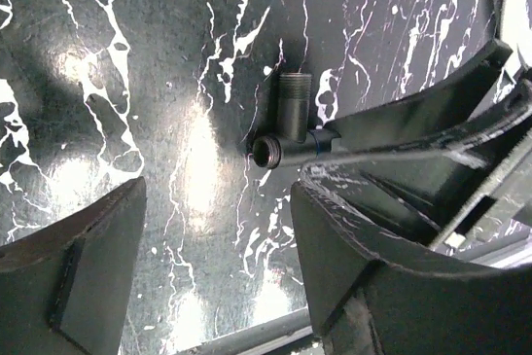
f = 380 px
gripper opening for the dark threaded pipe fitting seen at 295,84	20 mm
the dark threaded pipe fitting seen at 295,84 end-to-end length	42 mm
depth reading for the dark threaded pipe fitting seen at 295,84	242 mm
